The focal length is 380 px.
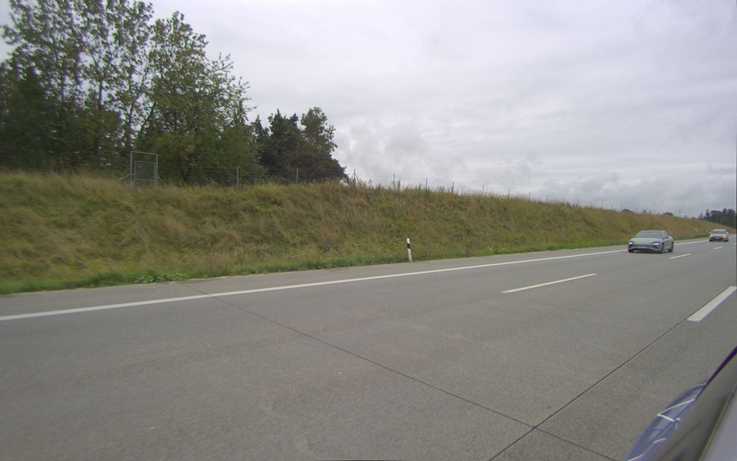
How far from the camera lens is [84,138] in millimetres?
24380

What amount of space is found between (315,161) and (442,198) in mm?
19463

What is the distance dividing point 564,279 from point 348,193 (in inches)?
640

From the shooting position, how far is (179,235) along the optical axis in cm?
1608

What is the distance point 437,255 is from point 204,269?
11.6 meters

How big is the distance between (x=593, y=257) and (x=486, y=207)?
1482 cm

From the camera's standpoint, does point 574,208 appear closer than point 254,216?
No

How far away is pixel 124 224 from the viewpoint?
15.5 meters

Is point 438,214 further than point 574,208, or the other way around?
point 574,208

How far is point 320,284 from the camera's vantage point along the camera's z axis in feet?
32.5

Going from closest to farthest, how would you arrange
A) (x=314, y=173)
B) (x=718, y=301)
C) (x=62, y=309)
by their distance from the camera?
(x=62, y=309), (x=718, y=301), (x=314, y=173)

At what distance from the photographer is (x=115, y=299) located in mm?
7939

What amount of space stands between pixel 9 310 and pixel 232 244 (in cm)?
1008

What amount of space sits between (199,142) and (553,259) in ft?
77.2

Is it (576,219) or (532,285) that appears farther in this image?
(576,219)

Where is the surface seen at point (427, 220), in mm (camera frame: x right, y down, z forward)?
(4546, -384, 27002)

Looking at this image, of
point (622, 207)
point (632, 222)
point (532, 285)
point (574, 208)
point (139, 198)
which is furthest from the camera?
point (622, 207)

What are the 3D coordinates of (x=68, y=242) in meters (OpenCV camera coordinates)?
(-10.27, 0.57, 13.27)

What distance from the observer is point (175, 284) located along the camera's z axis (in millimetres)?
9933

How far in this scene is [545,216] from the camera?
41.3 metres

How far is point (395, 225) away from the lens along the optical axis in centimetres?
2436

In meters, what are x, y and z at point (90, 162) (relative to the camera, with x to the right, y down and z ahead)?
(-17.94, -4.02, 25.06)

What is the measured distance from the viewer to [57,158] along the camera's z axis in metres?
24.1
